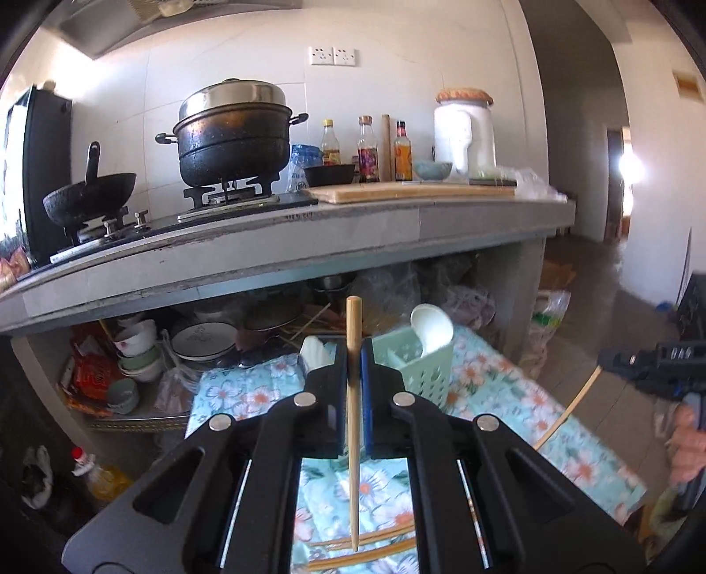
Give a pixel on a grey concrete counter, and its distance along the optical axis in inches.

x=309, y=247, 15.5 inches

Does the gap between the lens and the white jar exceed 50 inches? (Y/N)

N

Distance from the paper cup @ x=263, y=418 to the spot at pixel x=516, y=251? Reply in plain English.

I can't spot any paper cup.

quick q: the floral cloth @ x=486, y=397 under 6 inches from the cam? (Y/N)

N

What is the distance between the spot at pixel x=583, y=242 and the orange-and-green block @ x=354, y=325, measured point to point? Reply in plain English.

I don't see the orange-and-green block anywhere in the frame.

Find a mint green utensil caddy and give the pixel.

x=418, y=366

